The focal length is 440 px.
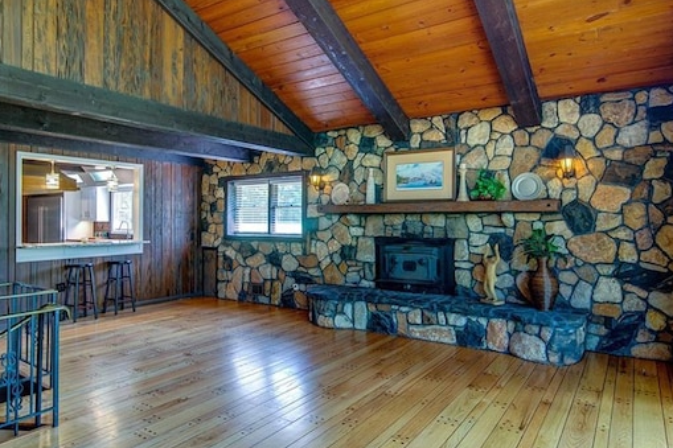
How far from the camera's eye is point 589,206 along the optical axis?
16.1 feet

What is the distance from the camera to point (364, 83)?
4.85 m

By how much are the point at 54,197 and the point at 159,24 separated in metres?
6.43

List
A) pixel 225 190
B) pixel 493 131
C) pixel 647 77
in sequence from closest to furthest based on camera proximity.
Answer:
pixel 647 77 < pixel 493 131 < pixel 225 190

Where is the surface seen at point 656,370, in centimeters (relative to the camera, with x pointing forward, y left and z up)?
(431, -297, -136)

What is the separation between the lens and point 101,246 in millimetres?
6594

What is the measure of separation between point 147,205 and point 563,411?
21.1 feet

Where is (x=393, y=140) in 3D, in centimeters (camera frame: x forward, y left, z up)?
(605, -76, 114)

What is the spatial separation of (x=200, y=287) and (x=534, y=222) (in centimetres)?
577

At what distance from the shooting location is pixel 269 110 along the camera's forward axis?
5.81 meters

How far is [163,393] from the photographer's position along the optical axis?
3.54m

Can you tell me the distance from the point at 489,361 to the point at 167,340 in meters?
3.52

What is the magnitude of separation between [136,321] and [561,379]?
517cm

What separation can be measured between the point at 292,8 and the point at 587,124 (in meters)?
3.35

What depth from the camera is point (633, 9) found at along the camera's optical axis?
3.71 metres

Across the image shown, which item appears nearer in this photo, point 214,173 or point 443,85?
point 443,85

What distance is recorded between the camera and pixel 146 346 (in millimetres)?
4827

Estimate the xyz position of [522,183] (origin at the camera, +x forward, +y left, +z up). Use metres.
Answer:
(5.18, -2.13, 0.47)

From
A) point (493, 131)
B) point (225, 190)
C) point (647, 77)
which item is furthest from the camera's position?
point (225, 190)

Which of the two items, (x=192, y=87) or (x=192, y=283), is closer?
(x=192, y=87)

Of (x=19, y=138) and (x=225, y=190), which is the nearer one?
(x=19, y=138)

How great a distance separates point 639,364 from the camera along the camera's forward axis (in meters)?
4.49

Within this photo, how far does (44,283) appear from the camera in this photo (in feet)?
19.9
